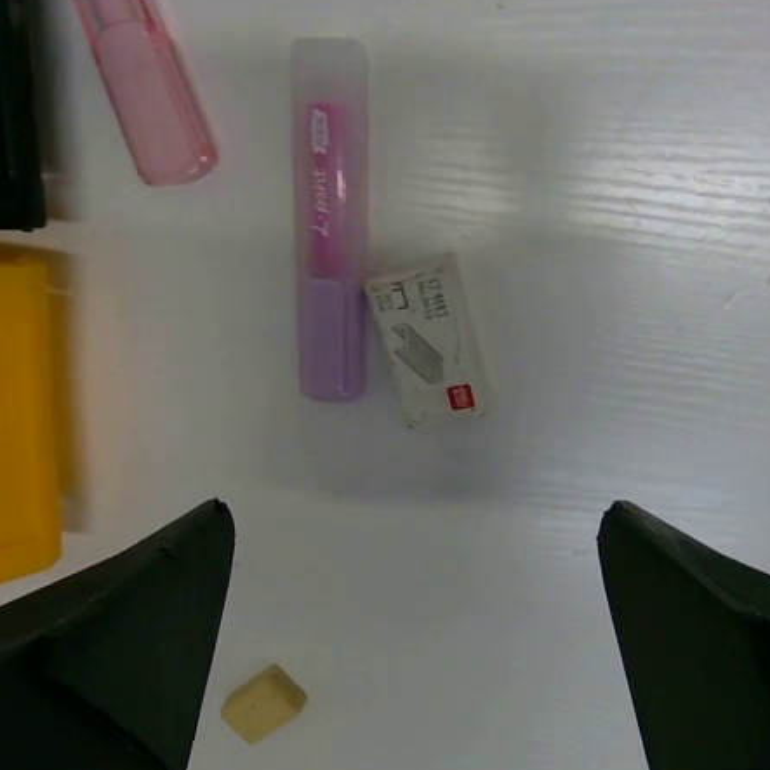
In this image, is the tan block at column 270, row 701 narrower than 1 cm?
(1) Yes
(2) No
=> 2
